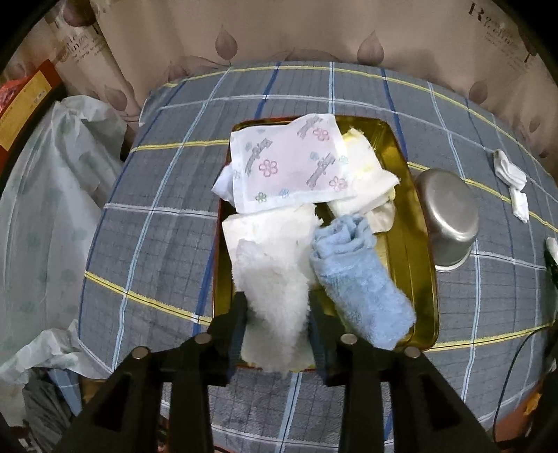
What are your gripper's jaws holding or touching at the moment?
The jaws seem to be at a crumpled white cloth in the box, though I can't tell whether they are gripping it.
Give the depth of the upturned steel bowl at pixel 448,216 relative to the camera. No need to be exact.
16 centimeters from the camera.
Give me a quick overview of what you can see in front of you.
I'm looking down at an open box with a shiny gold-coloured inside, holding several white cloths and a light blue one. It sits on a plaid cloth, with a silvery metal object to its right and a few small white items farther over. Whitish fabric is bunched up on the left side.
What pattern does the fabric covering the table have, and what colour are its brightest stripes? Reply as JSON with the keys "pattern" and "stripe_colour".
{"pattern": "plaid", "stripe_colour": "yellow"}
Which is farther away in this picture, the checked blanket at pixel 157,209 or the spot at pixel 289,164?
I think the checked blanket.
